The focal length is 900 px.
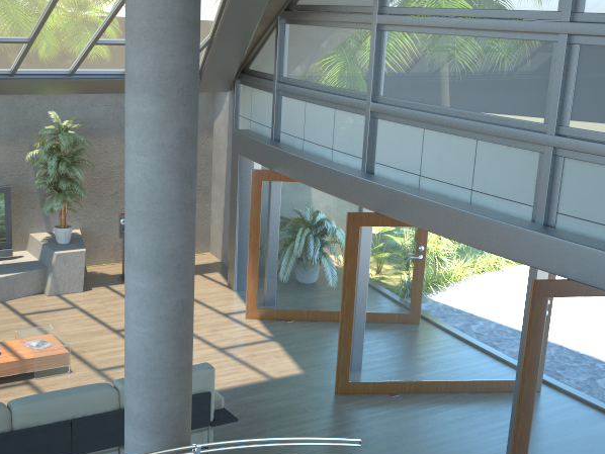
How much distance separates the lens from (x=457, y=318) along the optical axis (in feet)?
31.2

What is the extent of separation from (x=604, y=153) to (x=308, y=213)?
4990 mm

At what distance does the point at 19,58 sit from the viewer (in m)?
10.7

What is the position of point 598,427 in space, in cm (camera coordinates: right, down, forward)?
(243, 165, 744)

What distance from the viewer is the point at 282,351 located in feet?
34.8

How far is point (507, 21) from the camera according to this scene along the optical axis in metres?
7.67

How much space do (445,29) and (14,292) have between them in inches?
268

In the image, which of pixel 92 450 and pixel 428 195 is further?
pixel 428 195

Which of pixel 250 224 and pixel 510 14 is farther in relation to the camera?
pixel 250 224

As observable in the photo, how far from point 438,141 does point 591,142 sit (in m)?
1.82

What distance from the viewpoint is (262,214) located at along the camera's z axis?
1137 cm

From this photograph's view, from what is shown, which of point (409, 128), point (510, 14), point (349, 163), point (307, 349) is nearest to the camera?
point (510, 14)

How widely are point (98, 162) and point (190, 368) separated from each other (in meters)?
8.91

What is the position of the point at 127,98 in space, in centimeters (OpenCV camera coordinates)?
(-89, -65, 455)

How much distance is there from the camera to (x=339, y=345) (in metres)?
9.36

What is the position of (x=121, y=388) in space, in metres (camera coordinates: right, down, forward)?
(-1.46, 1.31, 7.16)

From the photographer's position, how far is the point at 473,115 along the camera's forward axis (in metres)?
8.15

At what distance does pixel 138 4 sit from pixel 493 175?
4.43 metres

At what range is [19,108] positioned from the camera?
41.0ft

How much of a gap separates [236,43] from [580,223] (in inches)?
232

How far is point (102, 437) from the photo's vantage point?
707 centimetres

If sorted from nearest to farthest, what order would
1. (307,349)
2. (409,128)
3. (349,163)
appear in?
(409,128) → (349,163) → (307,349)

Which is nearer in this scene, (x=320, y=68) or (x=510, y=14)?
(x=510, y=14)
